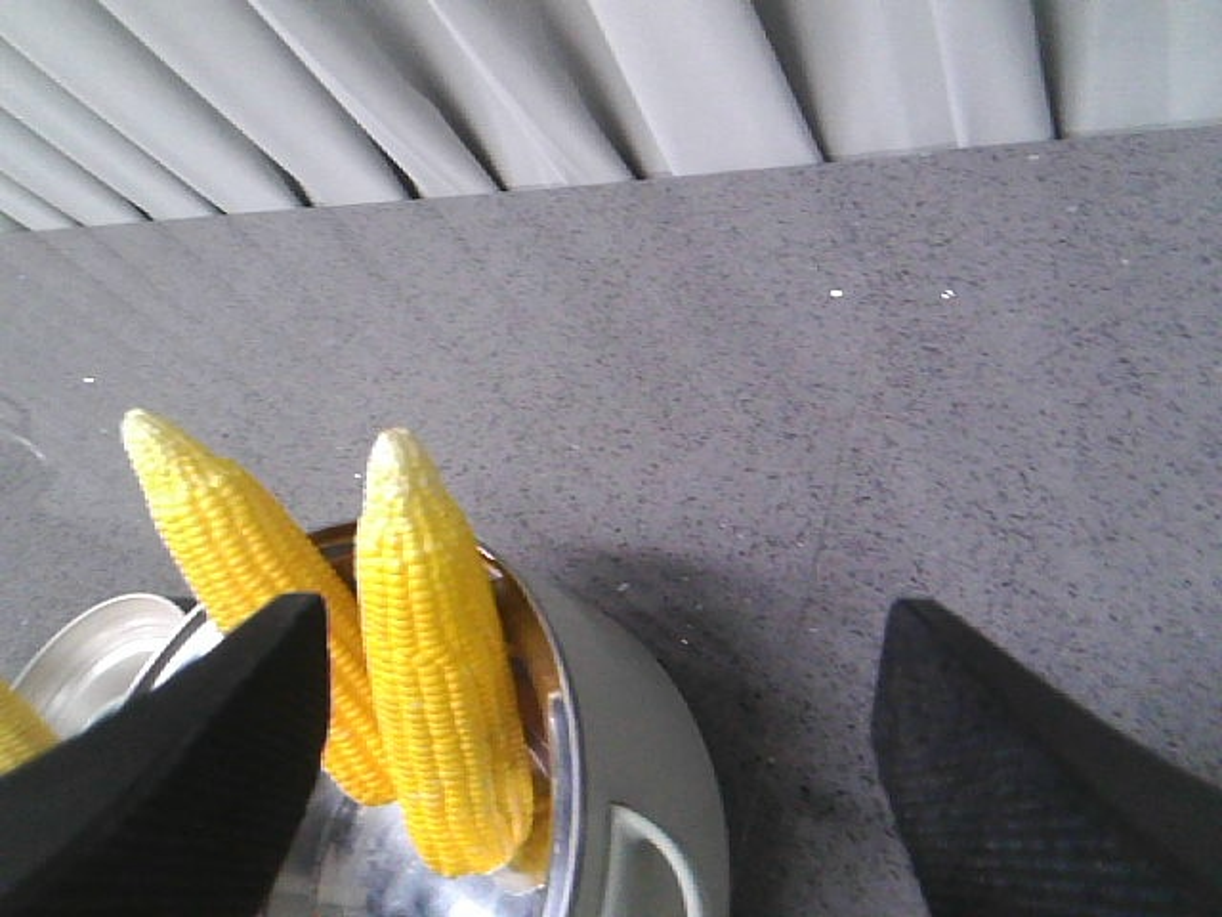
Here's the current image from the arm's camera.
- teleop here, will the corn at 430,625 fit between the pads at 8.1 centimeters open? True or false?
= true
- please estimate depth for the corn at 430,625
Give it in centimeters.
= 29.3
